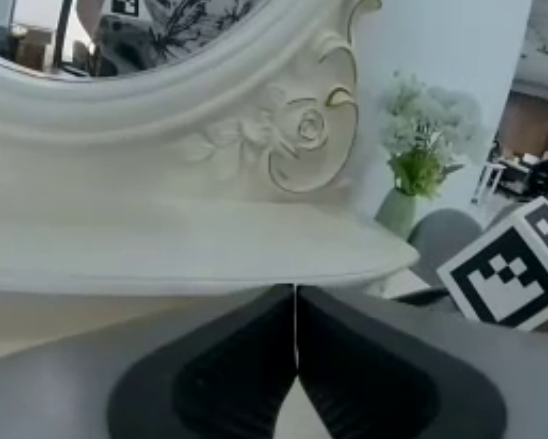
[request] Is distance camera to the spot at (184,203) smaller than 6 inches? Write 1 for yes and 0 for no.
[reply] 0
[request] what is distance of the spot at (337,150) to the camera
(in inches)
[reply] 15 inches from the camera.
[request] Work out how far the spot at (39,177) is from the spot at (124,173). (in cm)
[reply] Close to 7 centimetres.
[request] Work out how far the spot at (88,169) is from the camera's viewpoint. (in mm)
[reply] About 263 millimetres.
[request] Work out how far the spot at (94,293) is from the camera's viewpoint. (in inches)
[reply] Around 8 inches.
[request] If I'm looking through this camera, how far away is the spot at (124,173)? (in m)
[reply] That's 0.28 metres.
